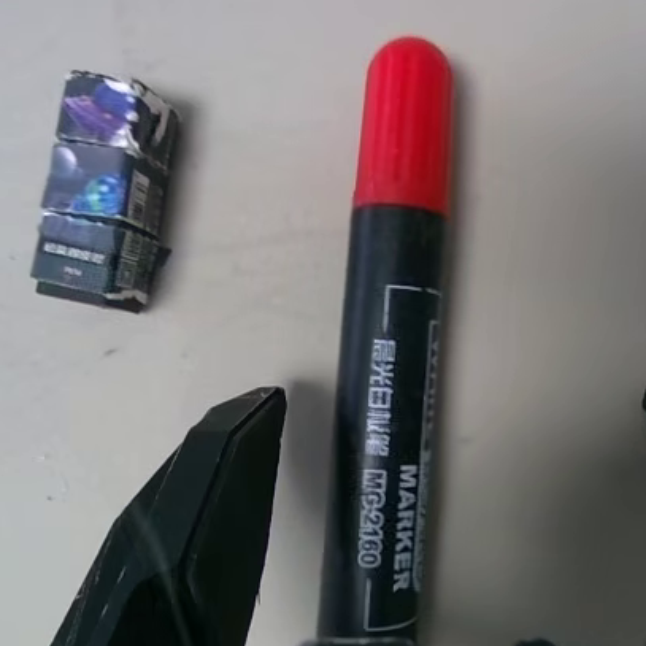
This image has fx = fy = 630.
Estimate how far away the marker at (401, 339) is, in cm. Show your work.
True span ≈ 1.8 cm
Edges: (342, 335), (439, 342)
Apparent span = √((439 - 342)² + (342 - 335)²) = 97 px
Depth = focal length · true span / apparent span = 630 · 1.8 / 97 = 11.7 cm
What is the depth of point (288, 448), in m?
0.13
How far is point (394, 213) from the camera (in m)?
0.11
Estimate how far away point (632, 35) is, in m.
0.12
